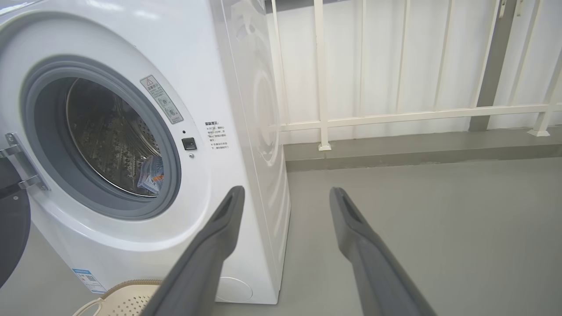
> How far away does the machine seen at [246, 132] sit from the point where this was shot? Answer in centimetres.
39.7 centimetres or so.
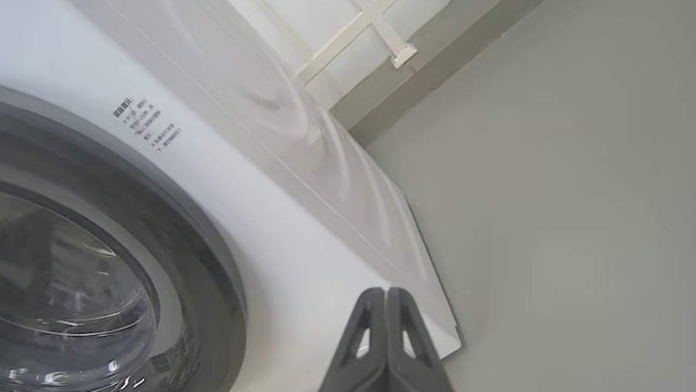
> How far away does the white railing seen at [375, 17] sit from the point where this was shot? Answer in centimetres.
134.9 centimetres or so.
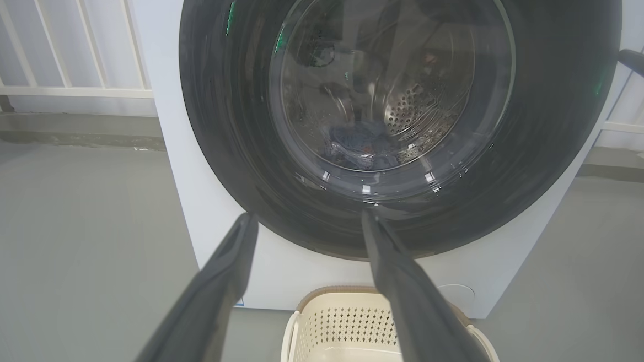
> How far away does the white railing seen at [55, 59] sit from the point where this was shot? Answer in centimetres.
88.1 centimetres or so.
